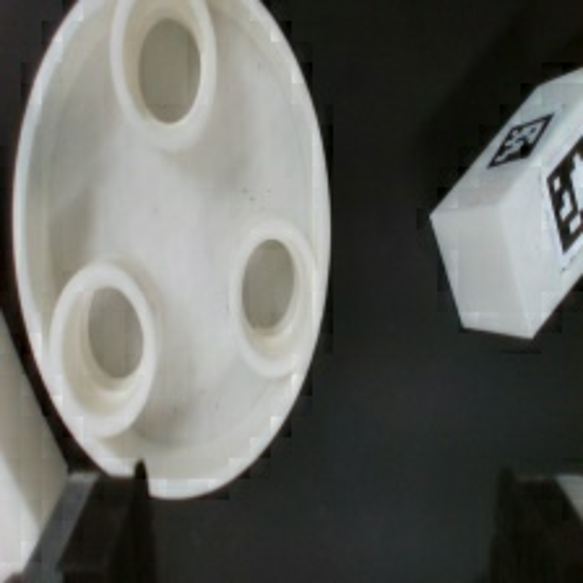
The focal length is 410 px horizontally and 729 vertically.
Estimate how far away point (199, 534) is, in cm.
17.6
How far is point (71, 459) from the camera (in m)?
0.162
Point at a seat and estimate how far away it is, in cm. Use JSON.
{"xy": [157, 235], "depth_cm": 15.2}
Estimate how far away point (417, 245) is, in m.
0.186
